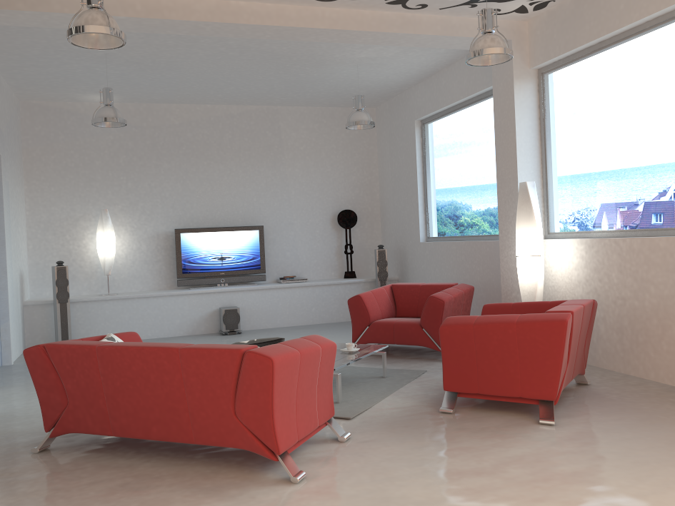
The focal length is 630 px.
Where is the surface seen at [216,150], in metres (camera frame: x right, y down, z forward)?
(-1.91, -1.60, 9.91)

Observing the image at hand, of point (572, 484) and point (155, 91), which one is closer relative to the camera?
point (572, 484)

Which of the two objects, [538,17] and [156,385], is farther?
[538,17]

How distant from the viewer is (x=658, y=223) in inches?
211

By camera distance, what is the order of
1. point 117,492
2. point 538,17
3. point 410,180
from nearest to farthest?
point 117,492 < point 538,17 < point 410,180

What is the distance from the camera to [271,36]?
6109 mm

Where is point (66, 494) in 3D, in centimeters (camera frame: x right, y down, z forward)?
(-145, 130, 339)

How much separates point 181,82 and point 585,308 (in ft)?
19.8

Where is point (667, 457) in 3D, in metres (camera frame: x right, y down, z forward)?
(1.84, 1.14, 3.57)

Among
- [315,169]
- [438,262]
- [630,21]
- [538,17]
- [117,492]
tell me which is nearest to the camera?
[117,492]

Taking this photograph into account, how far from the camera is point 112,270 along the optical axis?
9436 millimetres

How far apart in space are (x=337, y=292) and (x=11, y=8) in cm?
608

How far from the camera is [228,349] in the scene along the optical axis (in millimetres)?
3430

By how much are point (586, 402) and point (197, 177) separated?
22.6ft

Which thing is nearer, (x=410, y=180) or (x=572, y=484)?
(x=572, y=484)

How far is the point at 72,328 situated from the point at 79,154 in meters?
2.57

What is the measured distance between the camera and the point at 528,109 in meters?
6.69

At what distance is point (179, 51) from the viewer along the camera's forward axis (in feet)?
23.2

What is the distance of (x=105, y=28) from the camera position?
407 centimetres

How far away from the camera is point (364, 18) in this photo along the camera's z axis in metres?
6.10

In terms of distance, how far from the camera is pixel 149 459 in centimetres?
390

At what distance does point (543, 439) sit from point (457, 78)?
211 inches

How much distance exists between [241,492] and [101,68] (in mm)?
6017
